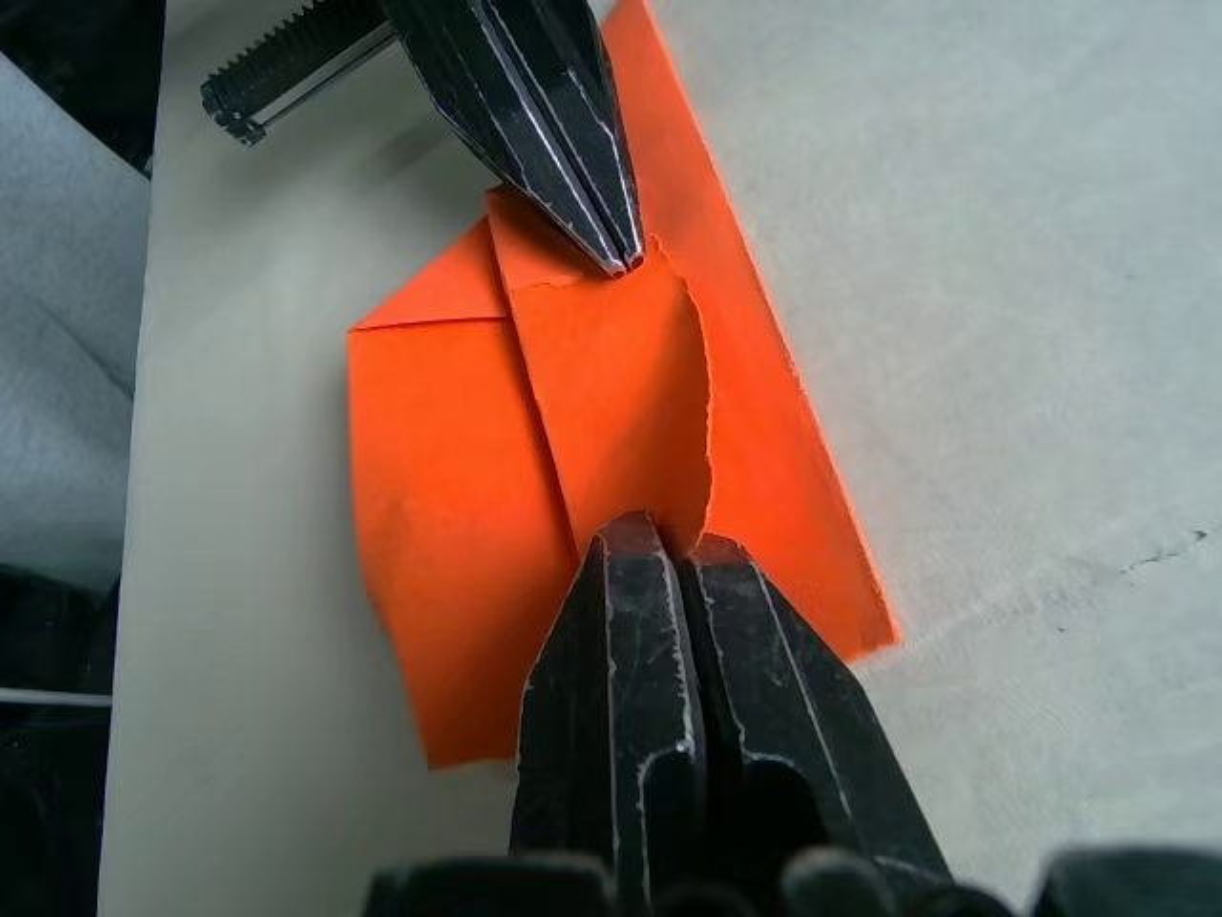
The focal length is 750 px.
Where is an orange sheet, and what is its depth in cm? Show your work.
Position in the image: (541, 400)
Endpoints: (354, 477), (771, 316)
Span in pixels = sqrt((771 - 354)^2 + (477 - 316)^2) = 447 px
Real span: about 7.2 cm
Depth = focal length * real span / span in pixels = 750 * 7.2 / 447 = 12.1 cm
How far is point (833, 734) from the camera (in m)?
0.061
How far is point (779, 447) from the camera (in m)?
0.109
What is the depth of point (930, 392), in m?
0.103
